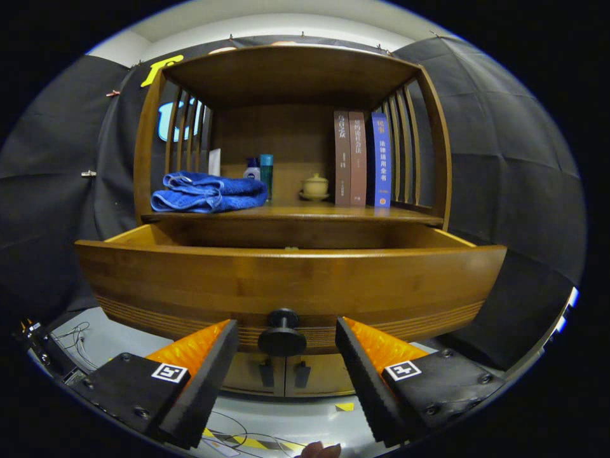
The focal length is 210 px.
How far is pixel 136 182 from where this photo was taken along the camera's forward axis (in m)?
0.263

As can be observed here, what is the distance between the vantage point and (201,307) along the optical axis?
161mm

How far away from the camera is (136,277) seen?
5.93 inches

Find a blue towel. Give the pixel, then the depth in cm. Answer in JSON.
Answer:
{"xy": [208, 192], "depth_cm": 30.6}

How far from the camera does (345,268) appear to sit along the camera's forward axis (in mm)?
162

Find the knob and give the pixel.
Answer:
(281, 334)

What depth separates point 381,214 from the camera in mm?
326

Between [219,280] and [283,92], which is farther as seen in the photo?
[283,92]

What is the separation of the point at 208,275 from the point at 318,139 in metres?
0.586

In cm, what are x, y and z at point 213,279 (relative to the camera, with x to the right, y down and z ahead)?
(-7.6, 4.8, 15.6)

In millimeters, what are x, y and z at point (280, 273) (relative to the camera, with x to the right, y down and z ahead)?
(-19, 40, 159)

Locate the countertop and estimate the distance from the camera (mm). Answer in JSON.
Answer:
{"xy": [321, 213], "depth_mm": 317}

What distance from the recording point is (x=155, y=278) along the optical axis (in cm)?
15.3

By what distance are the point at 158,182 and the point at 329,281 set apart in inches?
40.11

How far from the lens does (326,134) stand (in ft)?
1.951

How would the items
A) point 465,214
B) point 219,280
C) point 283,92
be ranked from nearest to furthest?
point 219,280 → point 283,92 → point 465,214

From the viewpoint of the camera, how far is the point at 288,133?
58.7 cm

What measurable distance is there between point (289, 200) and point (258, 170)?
0.129 meters

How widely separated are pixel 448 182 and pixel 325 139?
1.390 ft

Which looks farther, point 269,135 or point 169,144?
point 269,135
